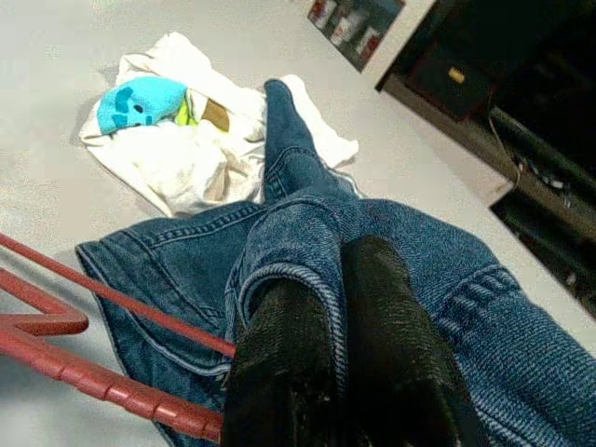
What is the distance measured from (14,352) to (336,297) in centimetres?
10.1

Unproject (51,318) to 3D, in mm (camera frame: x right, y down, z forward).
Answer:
(-87, 36, 133)

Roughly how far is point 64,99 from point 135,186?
0.114 meters

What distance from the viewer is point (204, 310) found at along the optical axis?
0.223 m

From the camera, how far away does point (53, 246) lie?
24.1 centimetres

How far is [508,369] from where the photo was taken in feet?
0.280

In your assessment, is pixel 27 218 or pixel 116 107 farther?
pixel 116 107

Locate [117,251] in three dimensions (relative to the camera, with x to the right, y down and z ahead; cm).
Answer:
(-10.4, 2.0, 22.0)

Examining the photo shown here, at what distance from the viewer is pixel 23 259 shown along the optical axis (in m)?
0.227

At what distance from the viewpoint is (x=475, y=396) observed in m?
0.084

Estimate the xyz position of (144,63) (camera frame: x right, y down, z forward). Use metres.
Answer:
(-0.156, -0.157, 0.386)

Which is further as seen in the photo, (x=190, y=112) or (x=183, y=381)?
(x=190, y=112)

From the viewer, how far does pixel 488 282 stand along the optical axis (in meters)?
0.103

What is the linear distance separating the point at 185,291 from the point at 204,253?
0.089 feet

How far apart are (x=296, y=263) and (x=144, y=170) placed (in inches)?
10.79

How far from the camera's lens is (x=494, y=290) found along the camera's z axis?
10.0cm

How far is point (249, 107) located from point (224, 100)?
0.024m

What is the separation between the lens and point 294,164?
1.023 ft

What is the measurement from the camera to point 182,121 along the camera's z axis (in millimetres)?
339

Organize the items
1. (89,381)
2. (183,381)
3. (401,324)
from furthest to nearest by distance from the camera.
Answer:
(183,381)
(89,381)
(401,324)

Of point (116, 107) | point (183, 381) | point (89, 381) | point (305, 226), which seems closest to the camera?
point (305, 226)

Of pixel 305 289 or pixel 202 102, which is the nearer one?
pixel 305 289
